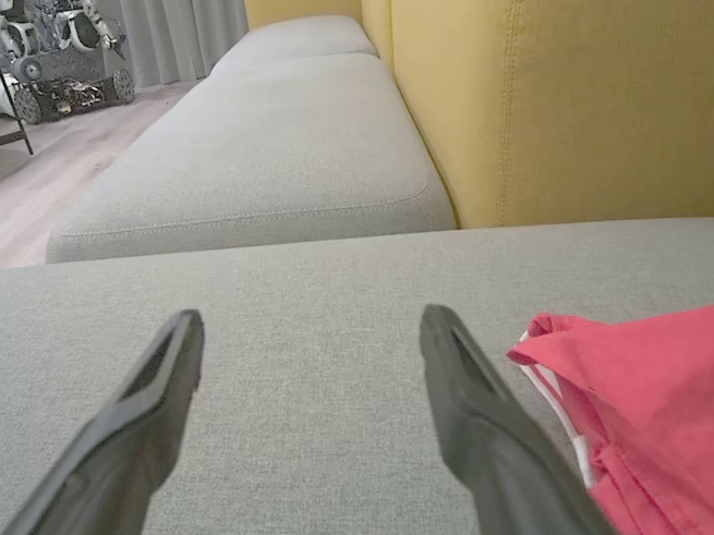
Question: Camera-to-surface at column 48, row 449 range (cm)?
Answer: 28.6 centimetres

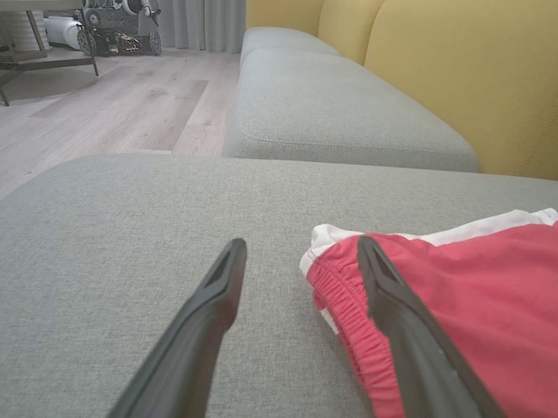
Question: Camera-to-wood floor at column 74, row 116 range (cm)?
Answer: 143.7 centimetres

